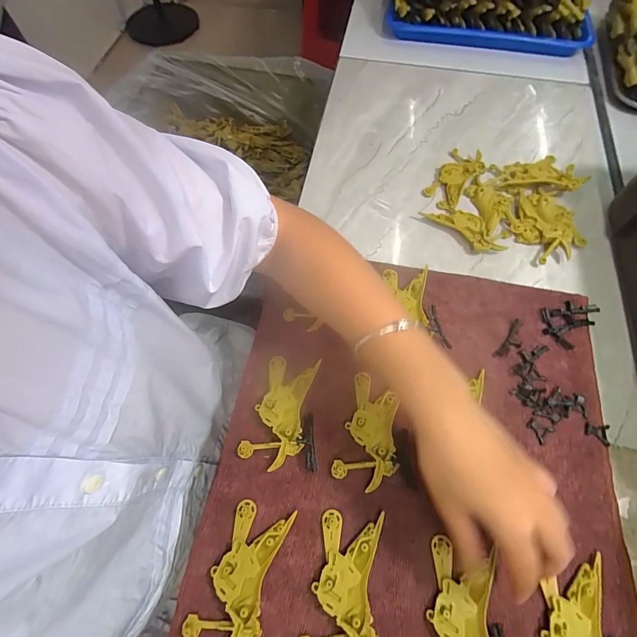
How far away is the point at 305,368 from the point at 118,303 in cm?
17.5

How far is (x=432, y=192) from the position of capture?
456mm

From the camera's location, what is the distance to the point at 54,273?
7.33 inches

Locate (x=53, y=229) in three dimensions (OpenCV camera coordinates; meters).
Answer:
(-0.131, -0.044, 0.176)

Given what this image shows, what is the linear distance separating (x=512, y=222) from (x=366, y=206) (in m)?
0.18

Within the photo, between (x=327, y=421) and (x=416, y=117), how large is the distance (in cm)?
45.1

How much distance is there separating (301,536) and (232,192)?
10.77 inches

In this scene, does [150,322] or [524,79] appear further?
[524,79]

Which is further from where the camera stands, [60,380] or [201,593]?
[201,593]

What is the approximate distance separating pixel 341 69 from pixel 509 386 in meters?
0.53

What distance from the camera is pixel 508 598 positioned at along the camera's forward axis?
273 mm

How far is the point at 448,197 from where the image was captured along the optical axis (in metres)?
0.45

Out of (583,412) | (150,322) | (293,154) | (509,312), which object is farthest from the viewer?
(293,154)

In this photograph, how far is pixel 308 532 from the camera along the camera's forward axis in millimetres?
293

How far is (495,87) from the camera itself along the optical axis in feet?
1.81

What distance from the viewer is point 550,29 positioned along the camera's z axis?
54.9 cm

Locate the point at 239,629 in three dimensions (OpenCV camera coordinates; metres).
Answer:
(-0.058, 0.226, 0.258)

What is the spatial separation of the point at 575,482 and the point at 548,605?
0.10 m

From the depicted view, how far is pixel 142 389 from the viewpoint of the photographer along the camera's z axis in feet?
0.81

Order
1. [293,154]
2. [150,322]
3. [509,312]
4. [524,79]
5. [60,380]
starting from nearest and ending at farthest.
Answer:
[60,380], [150,322], [509,312], [524,79], [293,154]

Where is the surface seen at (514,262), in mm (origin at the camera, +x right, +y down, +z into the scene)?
(227, -66, 413)

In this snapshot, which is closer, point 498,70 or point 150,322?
point 150,322

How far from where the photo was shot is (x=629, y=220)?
0.40 m
